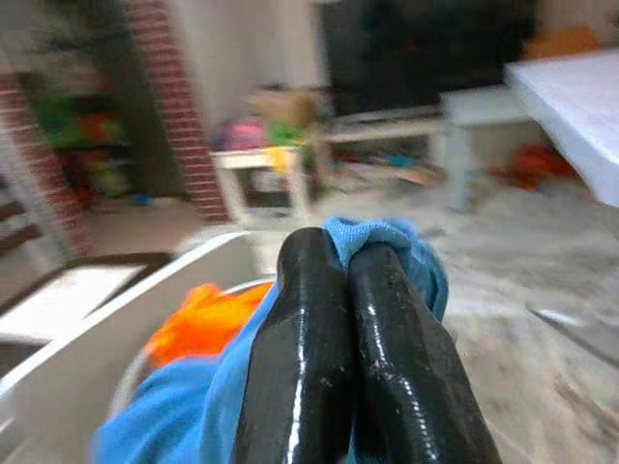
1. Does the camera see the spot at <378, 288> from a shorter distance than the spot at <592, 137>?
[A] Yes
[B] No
A
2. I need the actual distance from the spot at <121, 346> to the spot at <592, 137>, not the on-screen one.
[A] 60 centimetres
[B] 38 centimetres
A
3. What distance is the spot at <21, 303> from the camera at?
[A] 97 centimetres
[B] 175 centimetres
A
